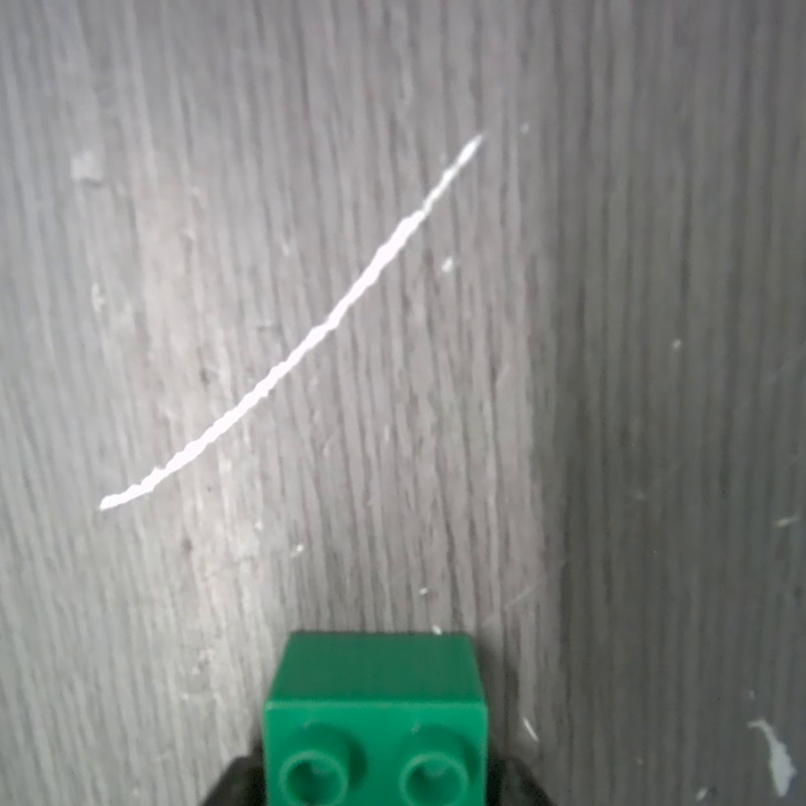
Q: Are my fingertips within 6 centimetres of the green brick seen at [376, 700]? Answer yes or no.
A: yes
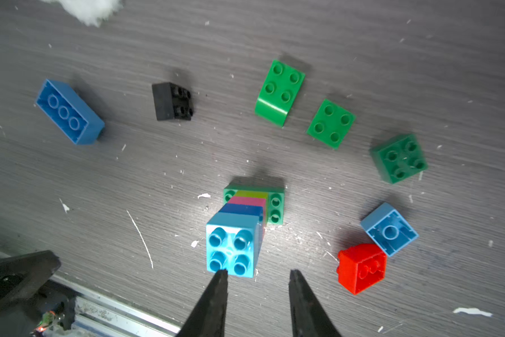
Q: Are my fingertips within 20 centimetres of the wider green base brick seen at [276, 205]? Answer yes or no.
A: yes
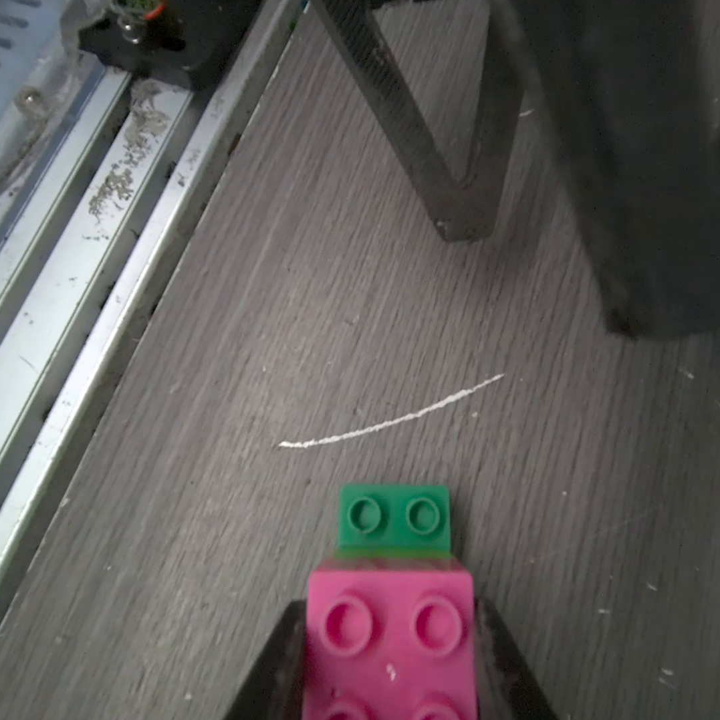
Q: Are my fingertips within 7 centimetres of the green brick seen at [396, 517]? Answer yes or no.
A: yes
